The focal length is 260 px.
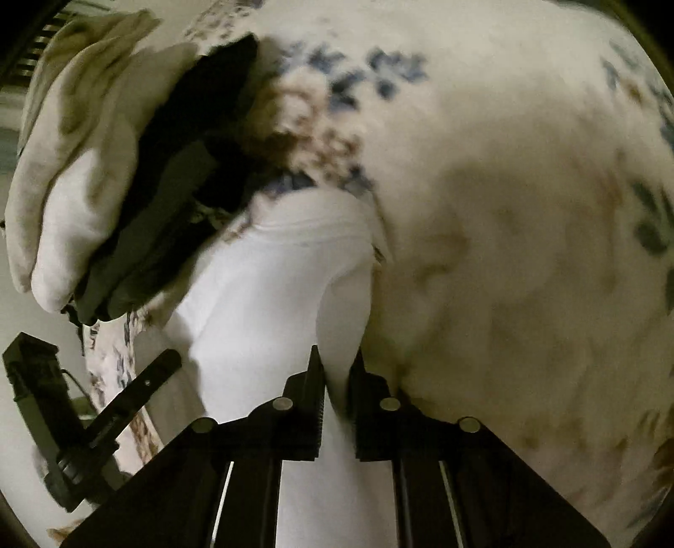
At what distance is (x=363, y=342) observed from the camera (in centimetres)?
13.5

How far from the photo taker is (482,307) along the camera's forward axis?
0.357 feet

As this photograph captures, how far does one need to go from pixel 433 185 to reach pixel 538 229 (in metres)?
0.061

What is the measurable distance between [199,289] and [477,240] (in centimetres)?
20.1

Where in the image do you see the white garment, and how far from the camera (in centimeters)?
(269, 295), 15.4 centimeters

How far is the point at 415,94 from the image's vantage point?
130 millimetres

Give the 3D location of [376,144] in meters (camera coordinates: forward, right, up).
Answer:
(0.141, 0.024, 0.086)

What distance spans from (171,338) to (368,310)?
0.197 metres

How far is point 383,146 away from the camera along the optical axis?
139 mm

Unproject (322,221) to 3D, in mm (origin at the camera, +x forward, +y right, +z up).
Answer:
(148, -8, 37)

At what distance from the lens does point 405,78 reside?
133 millimetres

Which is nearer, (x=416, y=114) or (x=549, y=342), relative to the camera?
(x=549, y=342)

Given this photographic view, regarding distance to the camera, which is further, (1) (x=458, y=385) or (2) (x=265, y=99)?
(2) (x=265, y=99)

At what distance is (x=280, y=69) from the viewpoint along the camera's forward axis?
0.190m

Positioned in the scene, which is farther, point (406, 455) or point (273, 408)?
point (273, 408)

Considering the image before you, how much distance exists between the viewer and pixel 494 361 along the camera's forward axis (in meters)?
0.103

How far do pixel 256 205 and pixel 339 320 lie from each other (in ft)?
0.376

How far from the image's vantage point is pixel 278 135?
18.0 cm
